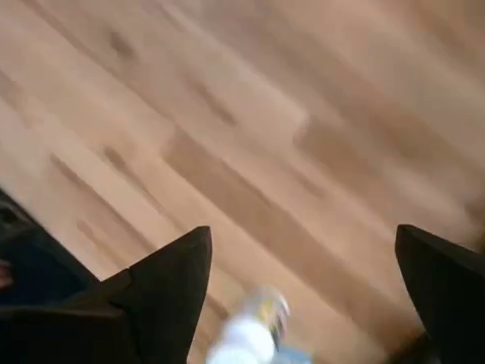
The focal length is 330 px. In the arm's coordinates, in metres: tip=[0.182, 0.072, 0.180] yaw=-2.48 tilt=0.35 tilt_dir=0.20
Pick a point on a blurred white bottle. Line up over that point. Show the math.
Blurred white bottle: at (251, 339)
Where the gripper would land: (357, 162)
Error right in the picture ≈ -0.069 m
Error up in the picture ≈ -0.134 m
Picture right, in the arm's axes = (cos(yaw), sin(yaw)) = (cos(-2.48), sin(-2.48)) = (-0.789, -0.614)
Picture up, in the arm's axes = (-sin(yaw), cos(yaw)) = (0.614, -0.789)
Move = error right * picture right + error up * picture up = -0.069 * (-0.789, -0.614) + (-0.134) * (0.614, -0.789) = (-0.028, 0.148) m
Goal = tip + move = (0.182, 0.072) + (-0.028, 0.148) = (0.154, 0.220) m
Length of the move = sqrt((-0.028)^2 + 0.148^2) = 0.151 m
Lined up to begin with (within 0.02 m)? 0.151 >= 0.02, so no
